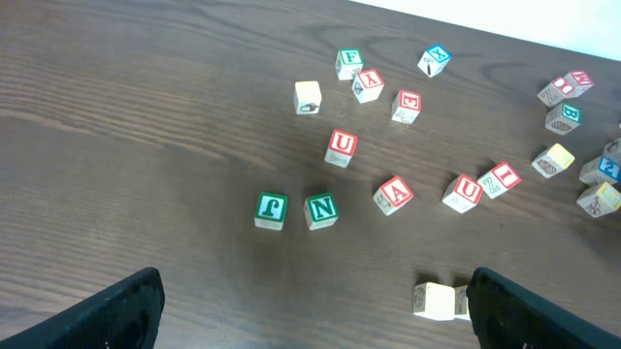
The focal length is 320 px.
The axial distance from the jaws to the green-faced cube at x=273, y=202 is 22 centimeters.
The sideways correction needed to align the end effector with the green-faced cube at x=273, y=202 is 4 centimeters left.
